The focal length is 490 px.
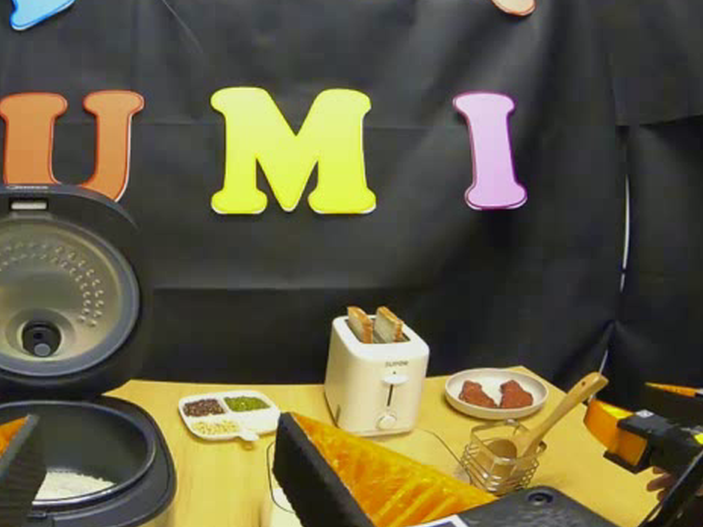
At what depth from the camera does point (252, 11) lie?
0.871 metres

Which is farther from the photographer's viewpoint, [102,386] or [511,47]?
[511,47]

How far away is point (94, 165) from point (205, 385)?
0.534 m

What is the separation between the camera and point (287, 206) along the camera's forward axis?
0.946 meters

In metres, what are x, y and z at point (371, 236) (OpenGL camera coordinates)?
(0.042, 0.059, -0.983)

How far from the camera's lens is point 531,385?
0.840 meters

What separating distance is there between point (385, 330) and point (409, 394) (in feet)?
0.393

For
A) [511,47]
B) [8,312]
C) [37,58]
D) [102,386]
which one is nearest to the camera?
[8,312]

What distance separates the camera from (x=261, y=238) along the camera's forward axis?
3.081ft

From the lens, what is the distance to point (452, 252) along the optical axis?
100.8 cm

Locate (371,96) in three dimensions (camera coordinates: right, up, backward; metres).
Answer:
(0.060, 0.387, -0.964)

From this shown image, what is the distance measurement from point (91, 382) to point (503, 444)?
1.520ft

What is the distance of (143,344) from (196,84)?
0.666 meters

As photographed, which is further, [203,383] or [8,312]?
[203,383]

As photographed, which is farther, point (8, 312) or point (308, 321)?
point (308, 321)

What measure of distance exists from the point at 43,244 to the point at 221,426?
441 millimetres

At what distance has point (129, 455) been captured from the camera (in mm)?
375

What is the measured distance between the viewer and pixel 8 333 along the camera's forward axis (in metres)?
0.370

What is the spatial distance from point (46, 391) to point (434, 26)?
1058 mm

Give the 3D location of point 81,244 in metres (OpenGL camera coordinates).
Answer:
(-0.228, 0.016, -0.365)

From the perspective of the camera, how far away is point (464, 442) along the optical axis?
66.9 cm

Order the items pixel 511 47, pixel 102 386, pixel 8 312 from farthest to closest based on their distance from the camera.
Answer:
1. pixel 511 47
2. pixel 102 386
3. pixel 8 312

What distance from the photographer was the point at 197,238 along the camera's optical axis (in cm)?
90.3
